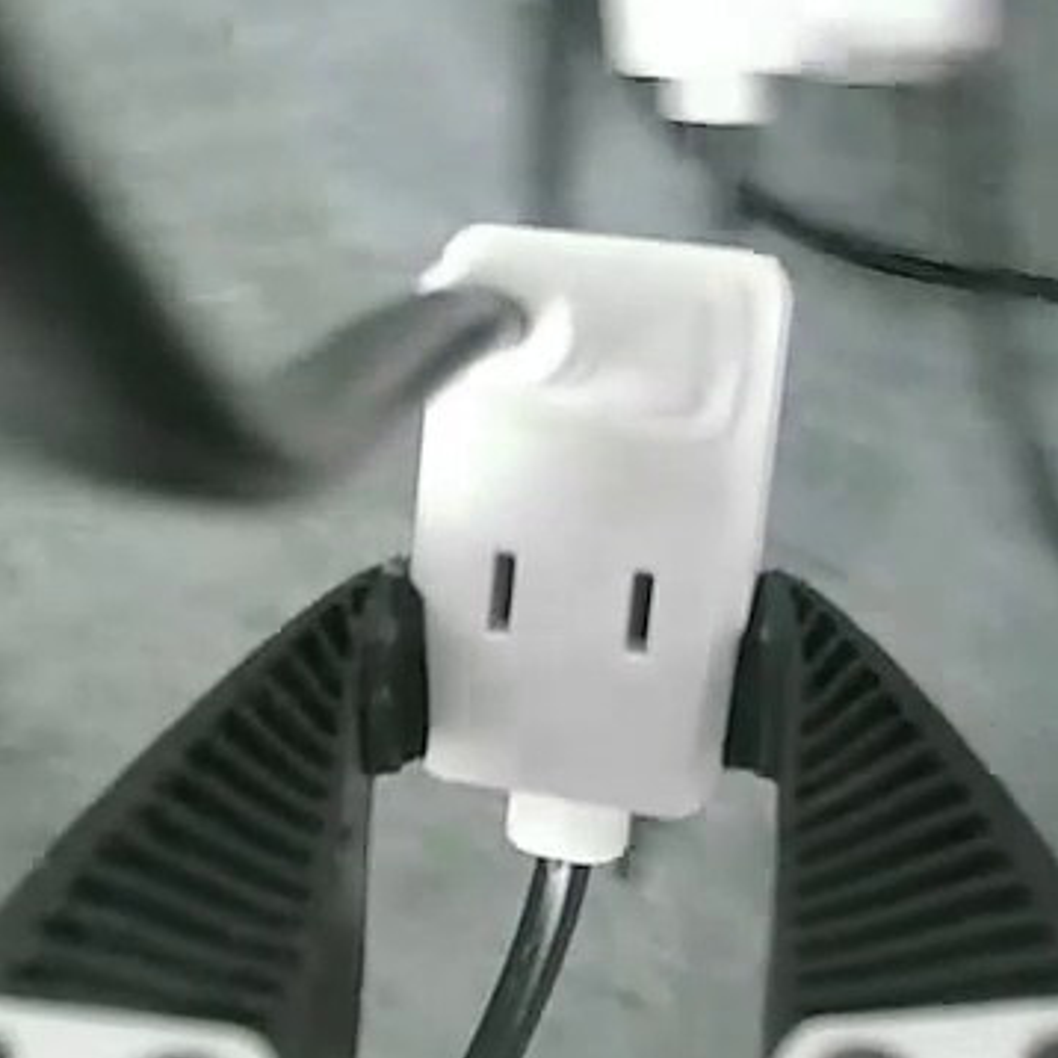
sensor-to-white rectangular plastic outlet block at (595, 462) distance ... 5in
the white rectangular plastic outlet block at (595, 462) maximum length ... 2in
